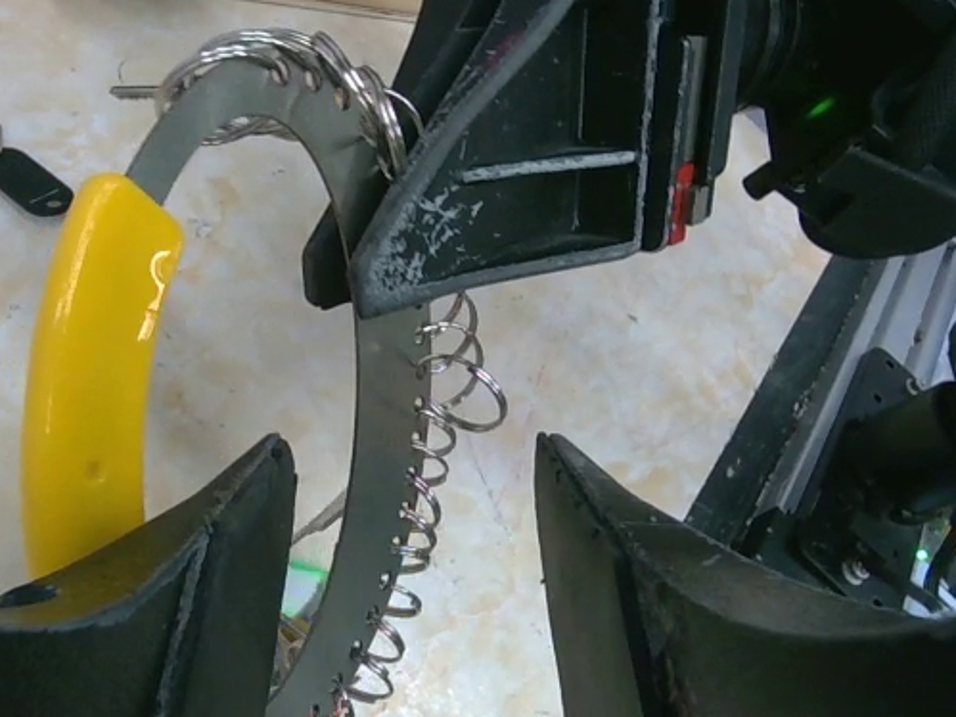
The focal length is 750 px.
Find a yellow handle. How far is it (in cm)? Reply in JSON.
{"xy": [121, 242], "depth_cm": 10.4}
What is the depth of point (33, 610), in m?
0.064
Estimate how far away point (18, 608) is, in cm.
6.6
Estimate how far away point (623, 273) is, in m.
0.452
